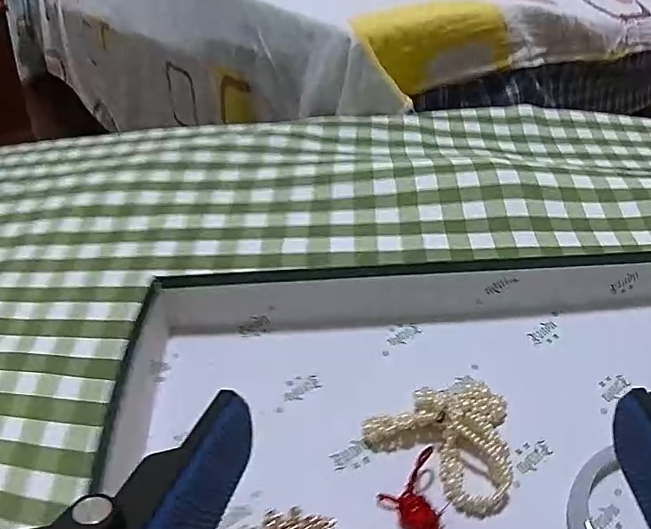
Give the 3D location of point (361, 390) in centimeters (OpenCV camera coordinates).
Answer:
(1.6, 5.7, 24.5)

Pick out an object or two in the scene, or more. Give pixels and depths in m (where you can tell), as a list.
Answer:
- red knot charm (427,526): 0.181 m
- pearl necklace (461,438)
- white tray (435,285): 0.263 m

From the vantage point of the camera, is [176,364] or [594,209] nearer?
[176,364]

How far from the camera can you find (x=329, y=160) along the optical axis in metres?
0.41

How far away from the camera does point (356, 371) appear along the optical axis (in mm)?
254

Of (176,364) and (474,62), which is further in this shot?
(474,62)

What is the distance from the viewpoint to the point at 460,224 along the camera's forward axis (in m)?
0.34

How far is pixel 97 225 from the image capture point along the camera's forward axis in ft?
1.20

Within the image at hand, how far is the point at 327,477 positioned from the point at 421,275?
10.6cm

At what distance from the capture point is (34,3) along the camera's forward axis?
1.63 m

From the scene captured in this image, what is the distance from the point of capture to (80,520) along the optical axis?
75 mm

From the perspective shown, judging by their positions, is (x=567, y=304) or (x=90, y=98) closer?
(x=567, y=304)

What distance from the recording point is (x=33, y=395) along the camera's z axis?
25.4cm

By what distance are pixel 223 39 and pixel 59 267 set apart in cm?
43.1

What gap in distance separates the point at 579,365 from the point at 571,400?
23 mm

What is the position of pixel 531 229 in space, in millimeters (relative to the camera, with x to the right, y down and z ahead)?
(130, -22, 330)

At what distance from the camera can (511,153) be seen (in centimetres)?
44.4

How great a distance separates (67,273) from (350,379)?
0.20 metres
